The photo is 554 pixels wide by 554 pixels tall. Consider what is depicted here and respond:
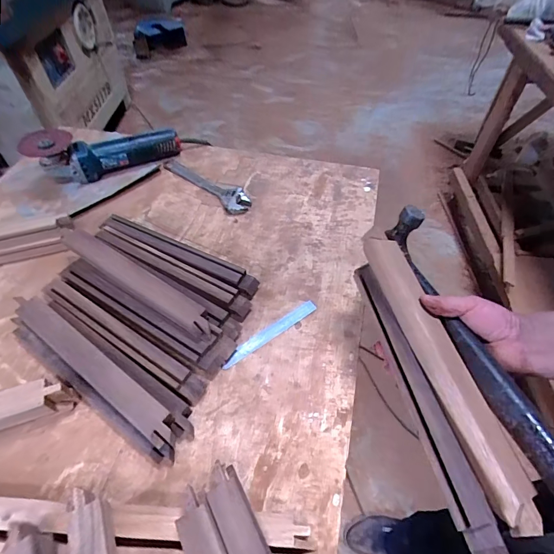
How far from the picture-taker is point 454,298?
38.6cm

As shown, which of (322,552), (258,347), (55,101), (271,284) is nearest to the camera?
(322,552)

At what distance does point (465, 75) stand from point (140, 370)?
7.463 ft

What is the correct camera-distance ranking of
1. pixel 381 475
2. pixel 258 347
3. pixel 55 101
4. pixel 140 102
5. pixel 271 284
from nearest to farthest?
pixel 258 347, pixel 271 284, pixel 381 475, pixel 55 101, pixel 140 102

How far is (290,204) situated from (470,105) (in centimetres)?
193.8

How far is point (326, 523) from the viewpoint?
40.0cm

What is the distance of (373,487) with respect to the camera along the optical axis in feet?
3.400

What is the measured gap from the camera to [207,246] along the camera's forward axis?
642 millimetres

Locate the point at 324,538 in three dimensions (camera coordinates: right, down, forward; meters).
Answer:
(0.052, 0.283, 0.392)

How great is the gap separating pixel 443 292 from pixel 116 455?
136.7cm

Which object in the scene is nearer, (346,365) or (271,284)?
(346,365)

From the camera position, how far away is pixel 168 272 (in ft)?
1.854

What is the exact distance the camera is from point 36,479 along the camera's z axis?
427 mm

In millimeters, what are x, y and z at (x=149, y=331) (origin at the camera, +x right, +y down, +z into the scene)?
(-181, 78, 516)

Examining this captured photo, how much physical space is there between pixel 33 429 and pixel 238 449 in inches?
10.37

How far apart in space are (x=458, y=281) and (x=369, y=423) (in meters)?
0.754

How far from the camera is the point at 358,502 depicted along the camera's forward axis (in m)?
1.019

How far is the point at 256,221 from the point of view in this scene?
2.240 feet

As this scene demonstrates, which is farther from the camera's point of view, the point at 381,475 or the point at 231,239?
the point at 381,475

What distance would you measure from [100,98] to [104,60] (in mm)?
173

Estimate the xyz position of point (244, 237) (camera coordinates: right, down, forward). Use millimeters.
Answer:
(-59, -73, 660)

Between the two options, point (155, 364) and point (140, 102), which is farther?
point (140, 102)

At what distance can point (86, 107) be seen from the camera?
165.3 centimetres
